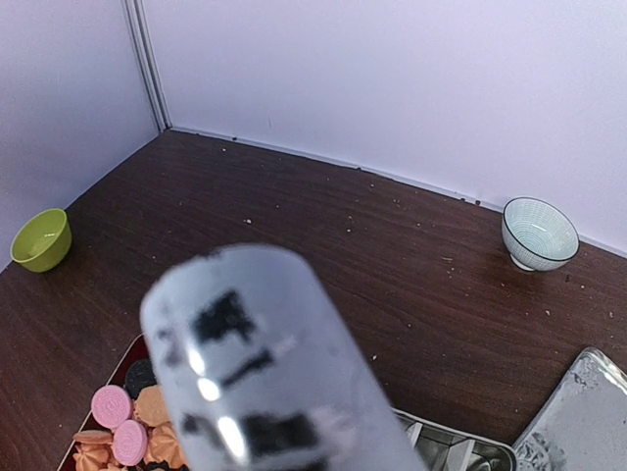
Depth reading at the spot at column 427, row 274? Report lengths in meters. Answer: 0.383 m.
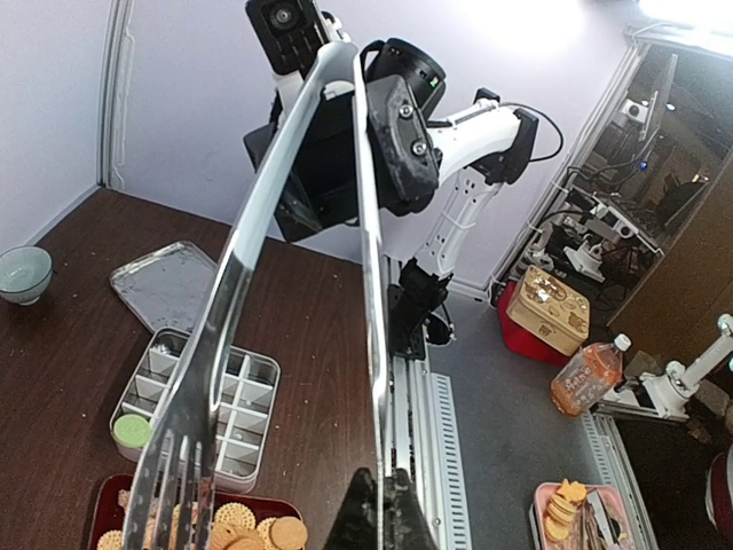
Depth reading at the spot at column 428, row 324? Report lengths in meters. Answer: 0.783 m.
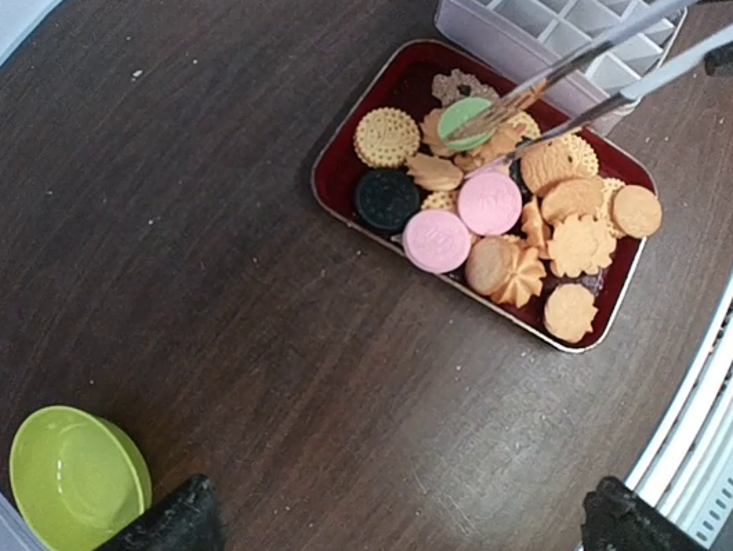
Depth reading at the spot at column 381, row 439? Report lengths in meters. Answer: 0.305 m.
